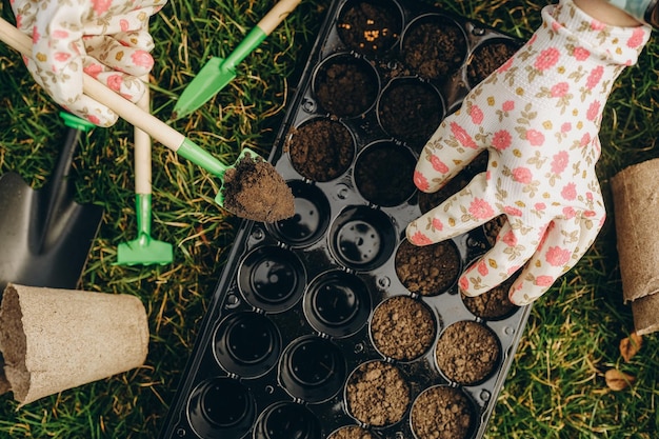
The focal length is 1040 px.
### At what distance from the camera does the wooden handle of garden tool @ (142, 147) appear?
~766 millimeters

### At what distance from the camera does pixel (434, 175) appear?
~714 millimeters

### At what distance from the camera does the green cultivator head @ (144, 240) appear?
~789 millimeters

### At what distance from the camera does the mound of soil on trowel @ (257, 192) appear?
~701 millimeters

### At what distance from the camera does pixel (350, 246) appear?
~780 millimeters

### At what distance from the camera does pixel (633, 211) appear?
~758 millimeters

